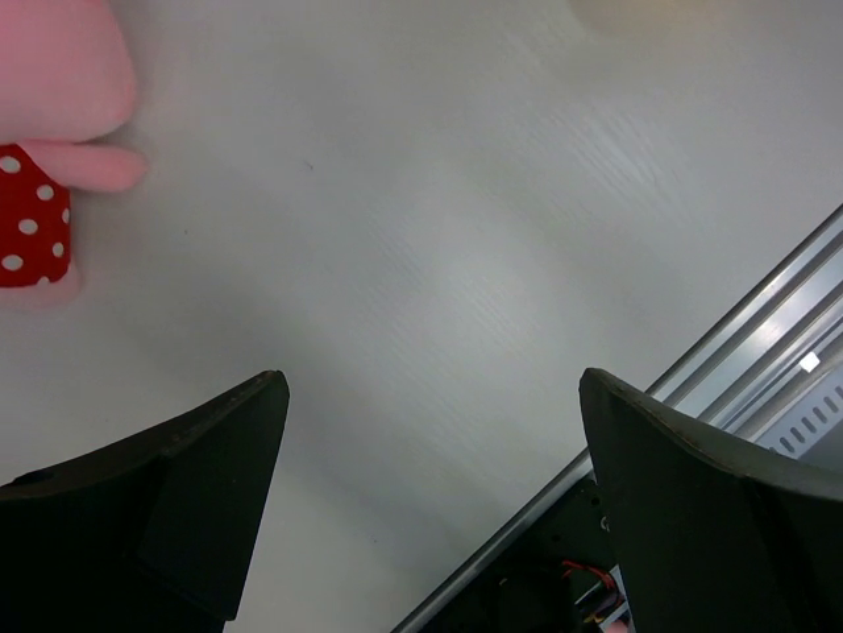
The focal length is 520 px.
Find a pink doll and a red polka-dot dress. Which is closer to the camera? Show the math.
Pink doll: at (66, 65), depth ≈ 23.0 cm
Red polka-dot dress: at (33, 201), depth ≈ 25.5 cm
Comparison: 23.0 < 25.5
Answer: pink doll
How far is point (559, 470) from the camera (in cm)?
37.6
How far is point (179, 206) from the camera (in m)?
0.309
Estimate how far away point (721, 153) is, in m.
0.334
